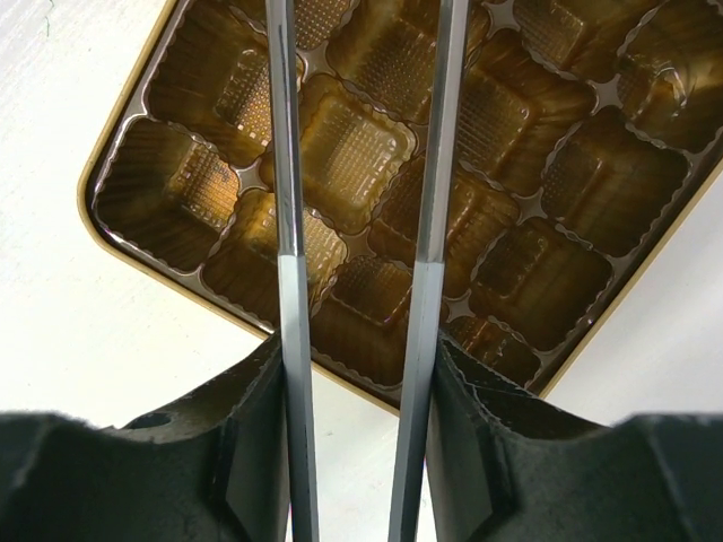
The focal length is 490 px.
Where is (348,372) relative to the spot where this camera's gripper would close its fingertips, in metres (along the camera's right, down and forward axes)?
(-0.004, 0.020, 0.030)

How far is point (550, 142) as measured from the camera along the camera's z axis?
6.84 inches

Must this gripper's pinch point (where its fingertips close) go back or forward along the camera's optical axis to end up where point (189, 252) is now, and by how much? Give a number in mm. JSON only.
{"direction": "forward", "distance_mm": 36}

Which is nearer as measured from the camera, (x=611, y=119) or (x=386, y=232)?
(x=611, y=119)

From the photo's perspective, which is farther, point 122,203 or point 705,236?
point 705,236

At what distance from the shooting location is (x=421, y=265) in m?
0.11

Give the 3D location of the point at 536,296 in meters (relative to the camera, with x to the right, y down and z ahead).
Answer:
(0.076, 0.011, 0.213)

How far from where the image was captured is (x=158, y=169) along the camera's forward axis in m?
0.20

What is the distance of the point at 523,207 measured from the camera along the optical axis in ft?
0.54

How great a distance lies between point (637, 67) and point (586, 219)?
6.5cm

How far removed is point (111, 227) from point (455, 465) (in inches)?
5.68

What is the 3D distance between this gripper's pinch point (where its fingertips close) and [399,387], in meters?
0.05

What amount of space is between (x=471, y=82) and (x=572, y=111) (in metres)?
0.04

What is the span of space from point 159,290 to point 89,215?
2.79 inches

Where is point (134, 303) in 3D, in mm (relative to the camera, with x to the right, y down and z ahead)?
(-108, 15, 232)

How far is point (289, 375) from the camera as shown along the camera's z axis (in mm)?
106

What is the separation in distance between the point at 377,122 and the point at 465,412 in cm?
14.9

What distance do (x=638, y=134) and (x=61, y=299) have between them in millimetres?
256

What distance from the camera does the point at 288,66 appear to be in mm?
98

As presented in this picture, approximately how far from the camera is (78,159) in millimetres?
216

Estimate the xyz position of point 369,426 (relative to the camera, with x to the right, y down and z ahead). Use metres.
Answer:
(0.004, 0.079, 0.248)

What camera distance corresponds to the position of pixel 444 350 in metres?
0.11

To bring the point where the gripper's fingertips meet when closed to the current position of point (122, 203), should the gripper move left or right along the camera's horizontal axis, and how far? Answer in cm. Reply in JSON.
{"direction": "left", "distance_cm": 8.7}

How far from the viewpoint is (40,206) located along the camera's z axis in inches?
8.71

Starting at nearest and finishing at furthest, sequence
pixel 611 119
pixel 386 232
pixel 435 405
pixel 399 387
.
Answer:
pixel 435 405 → pixel 611 119 → pixel 399 387 → pixel 386 232

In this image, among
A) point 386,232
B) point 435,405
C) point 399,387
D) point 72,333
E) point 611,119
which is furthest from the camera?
point 72,333

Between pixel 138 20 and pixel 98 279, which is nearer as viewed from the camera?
pixel 138 20
